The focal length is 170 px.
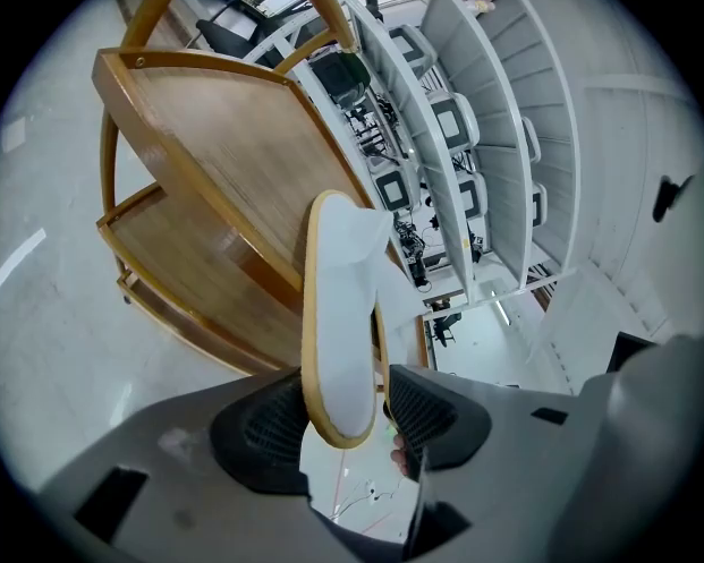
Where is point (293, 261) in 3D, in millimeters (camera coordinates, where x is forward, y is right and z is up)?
(125, -44, 15)

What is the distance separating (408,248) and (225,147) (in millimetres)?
1265

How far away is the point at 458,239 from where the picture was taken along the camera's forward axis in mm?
914

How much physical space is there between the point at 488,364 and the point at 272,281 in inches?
201.02

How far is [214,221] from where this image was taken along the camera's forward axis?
71 mm

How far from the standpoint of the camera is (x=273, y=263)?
91 millimetres

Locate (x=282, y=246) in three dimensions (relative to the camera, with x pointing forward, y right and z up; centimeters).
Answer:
(12.0, -5.1, 2.6)

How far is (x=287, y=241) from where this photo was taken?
0.126 metres

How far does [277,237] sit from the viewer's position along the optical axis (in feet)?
0.384

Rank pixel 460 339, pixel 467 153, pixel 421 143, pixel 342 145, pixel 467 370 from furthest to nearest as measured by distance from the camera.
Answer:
pixel 460 339 > pixel 467 370 > pixel 467 153 > pixel 421 143 > pixel 342 145

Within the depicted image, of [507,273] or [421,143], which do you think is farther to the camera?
[507,273]

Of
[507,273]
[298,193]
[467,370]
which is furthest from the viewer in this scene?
[467,370]

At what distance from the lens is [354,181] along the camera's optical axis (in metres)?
0.303

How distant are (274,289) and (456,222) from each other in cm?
98.8

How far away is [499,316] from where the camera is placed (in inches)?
150.89

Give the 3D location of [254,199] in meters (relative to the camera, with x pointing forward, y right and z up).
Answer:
(0.106, -0.069, 0.058)

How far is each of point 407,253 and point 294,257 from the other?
1222 millimetres

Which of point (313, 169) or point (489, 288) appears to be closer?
point (313, 169)

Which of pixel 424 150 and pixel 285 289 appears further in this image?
pixel 424 150

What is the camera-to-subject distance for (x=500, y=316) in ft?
12.510

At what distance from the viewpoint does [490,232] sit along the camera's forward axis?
1306mm

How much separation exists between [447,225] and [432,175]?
0.387 meters

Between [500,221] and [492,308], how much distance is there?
14.231 ft
